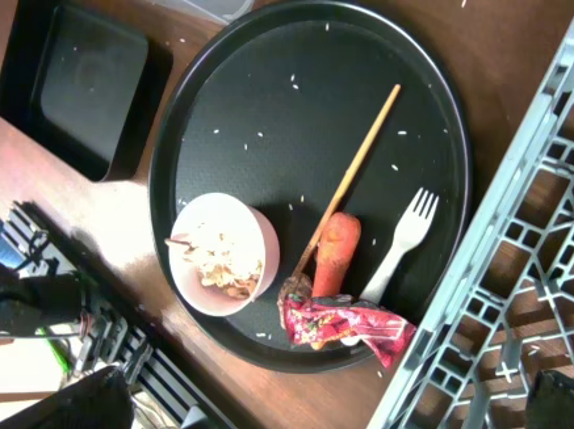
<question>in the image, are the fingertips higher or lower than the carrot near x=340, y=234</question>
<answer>In the image, the fingertips appear lower than the carrot near x=340, y=234.</answer>
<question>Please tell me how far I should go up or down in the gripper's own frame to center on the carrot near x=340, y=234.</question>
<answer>You'd move 8cm down.</answer>
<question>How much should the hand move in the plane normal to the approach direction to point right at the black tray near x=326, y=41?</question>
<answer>Move the gripper 1cm left and 7cm up.</answer>
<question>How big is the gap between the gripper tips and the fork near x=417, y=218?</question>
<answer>I'd put it at 29cm.</answer>
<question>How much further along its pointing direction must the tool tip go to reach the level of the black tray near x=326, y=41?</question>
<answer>Approx. 38cm.</answer>
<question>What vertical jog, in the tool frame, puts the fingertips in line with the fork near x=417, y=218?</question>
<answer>It's 7cm down.</answer>
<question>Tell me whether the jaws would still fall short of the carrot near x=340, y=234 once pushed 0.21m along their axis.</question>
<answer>Yes.</answer>
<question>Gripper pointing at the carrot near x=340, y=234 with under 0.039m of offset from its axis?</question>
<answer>No.</answer>
